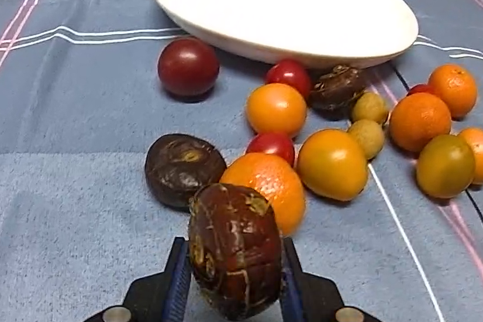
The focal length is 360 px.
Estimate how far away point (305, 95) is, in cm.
24.0
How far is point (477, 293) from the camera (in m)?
0.162
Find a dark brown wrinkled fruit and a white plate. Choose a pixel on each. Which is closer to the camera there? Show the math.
Dark brown wrinkled fruit: at (235, 244), depth ≈ 10.3 cm
White plate: at (261, 3), depth ≈ 34.5 cm
Comparison: 10.3 < 34.5
Closer to the camera: dark brown wrinkled fruit
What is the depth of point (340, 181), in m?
0.185
